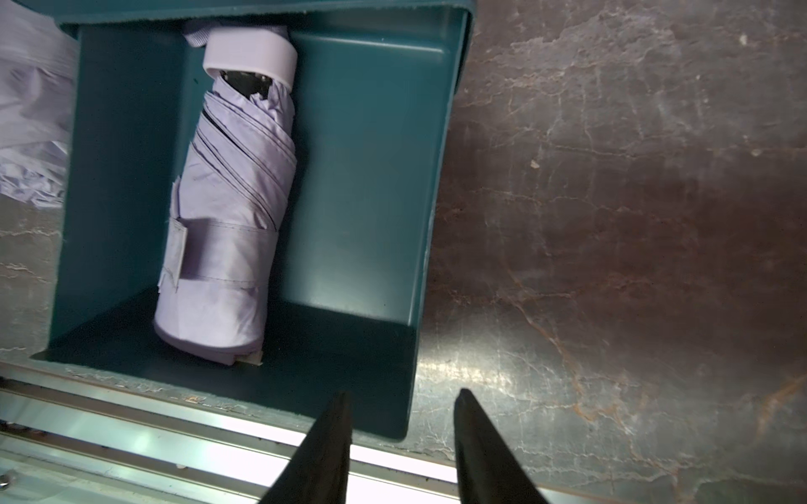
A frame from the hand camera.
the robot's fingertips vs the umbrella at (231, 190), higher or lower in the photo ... lower
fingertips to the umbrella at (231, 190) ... left by 3.6 in, up by 1.8 in, forward by 3.4 in
